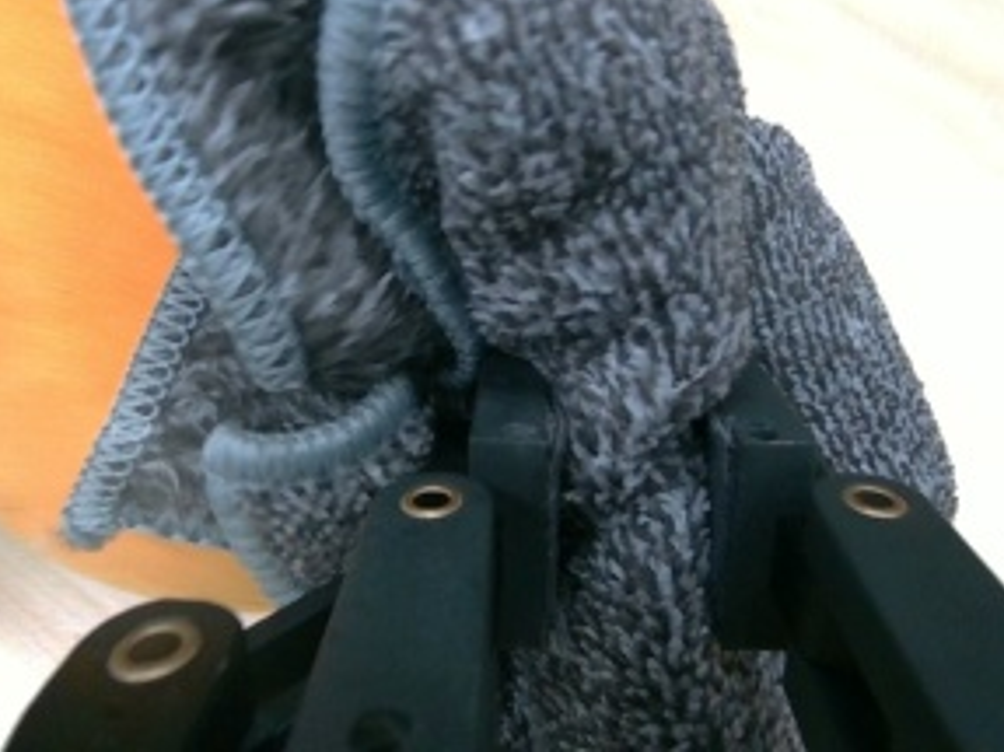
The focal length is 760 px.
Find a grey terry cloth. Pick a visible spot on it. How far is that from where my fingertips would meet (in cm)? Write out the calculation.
Where the fingertips would meet: pixel (601, 376), depth ≈ 11.2 cm
Grey terry cloth: pixel (456, 166), depth ≈ 7.1 cm
Forward = object depth - fingertip depth = 7.1 - 11.2 = -4.1 cm
Right of the fingertips ≈ -1.7 cm
Down from the fingertips ≈ -2.2 cm
Total distance = √(forward² + right² + down²) = √((-4.1)² + (-1.7)² + (-2.2)²) = 5.0 cm
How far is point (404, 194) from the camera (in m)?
0.076
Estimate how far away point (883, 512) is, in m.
0.068
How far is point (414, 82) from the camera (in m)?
0.069
